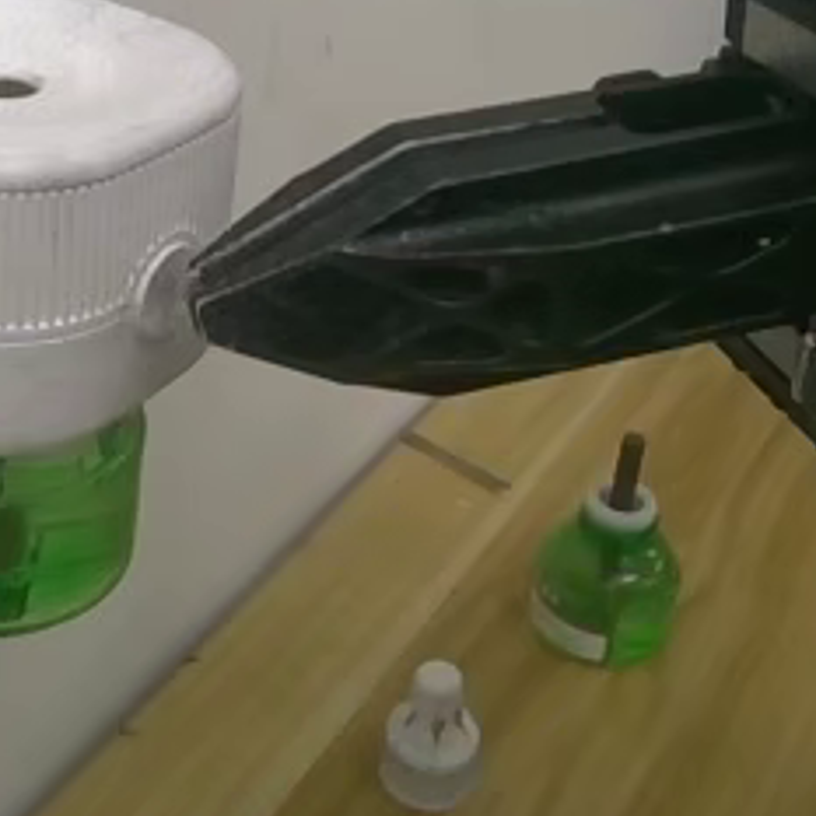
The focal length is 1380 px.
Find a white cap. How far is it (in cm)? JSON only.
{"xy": [429, 768], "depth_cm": 37.6}
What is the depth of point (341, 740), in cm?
40.2
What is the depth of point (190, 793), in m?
0.387
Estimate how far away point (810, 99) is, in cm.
15.2
